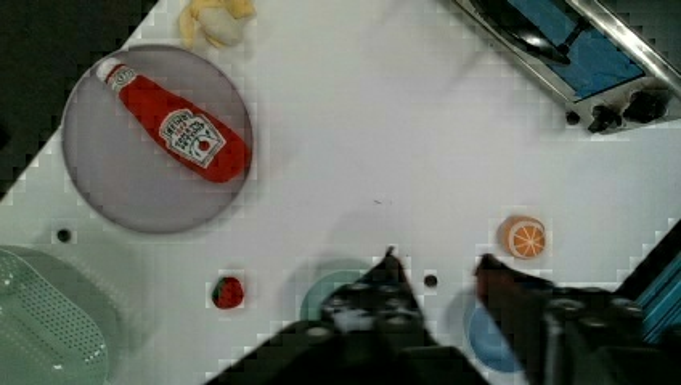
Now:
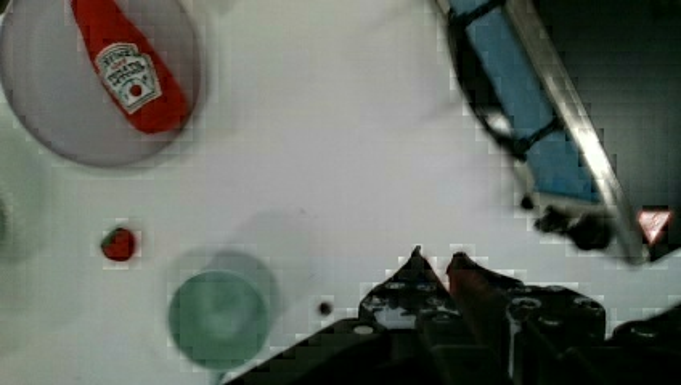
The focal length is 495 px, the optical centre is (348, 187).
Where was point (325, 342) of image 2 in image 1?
on the gripper
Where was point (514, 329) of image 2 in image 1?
on the gripper
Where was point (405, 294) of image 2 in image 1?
on the gripper
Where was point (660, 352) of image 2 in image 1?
on the gripper
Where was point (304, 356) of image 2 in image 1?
on the gripper
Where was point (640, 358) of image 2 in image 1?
on the gripper
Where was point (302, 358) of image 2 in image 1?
on the gripper
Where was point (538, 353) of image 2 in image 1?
on the gripper
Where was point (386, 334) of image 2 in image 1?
on the gripper
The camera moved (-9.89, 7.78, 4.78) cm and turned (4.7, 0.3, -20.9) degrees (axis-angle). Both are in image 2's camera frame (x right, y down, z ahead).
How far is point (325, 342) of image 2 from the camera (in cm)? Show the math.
Same point in image 1: it moves with the camera, so can't triangulate
Depth by eye ~ 11.0 cm
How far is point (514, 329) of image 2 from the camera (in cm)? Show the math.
Same point in image 1: it moves with the camera, so can't triangulate
Depth by eye ~ 12.4 cm
